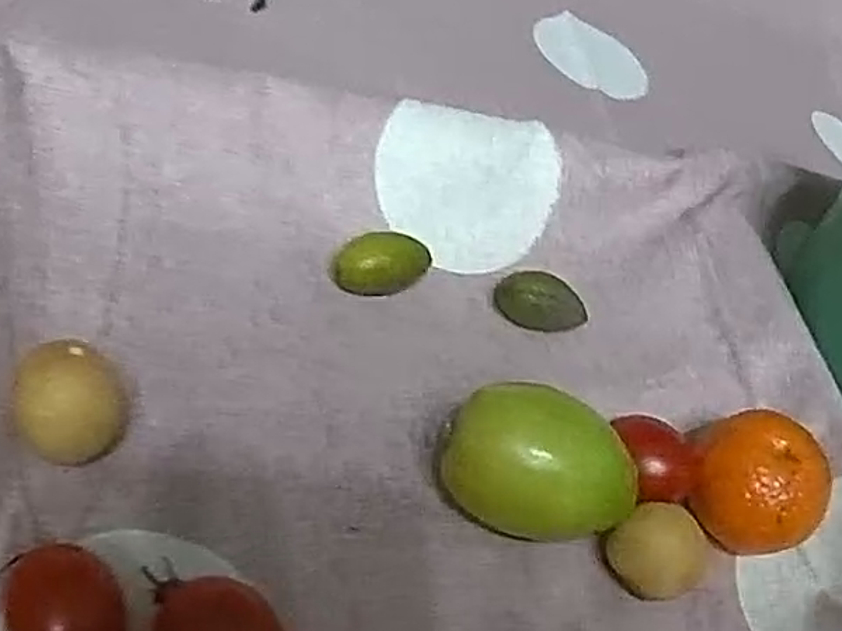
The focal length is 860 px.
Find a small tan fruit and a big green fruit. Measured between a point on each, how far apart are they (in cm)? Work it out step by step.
Small tan fruit: pixel (657, 551), depth ≈ 22.4 cm
Big green fruit: pixel (533, 460), depth ≈ 20.8 cm
Gap across the image ≈ 4.1 cm
Depth gap = 22.4 − 20.8 = 1.6 cm
Distance = √(gap across the image² + depth gap²) = √(4.1² + 1.6²) = 4.4 cm
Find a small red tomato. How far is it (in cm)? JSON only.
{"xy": [650, 457], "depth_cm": 24.0}
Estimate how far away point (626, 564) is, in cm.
22.5
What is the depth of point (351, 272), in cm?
24.9
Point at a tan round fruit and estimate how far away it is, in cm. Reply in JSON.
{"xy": [68, 401], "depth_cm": 16.9}
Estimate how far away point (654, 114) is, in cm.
41.1
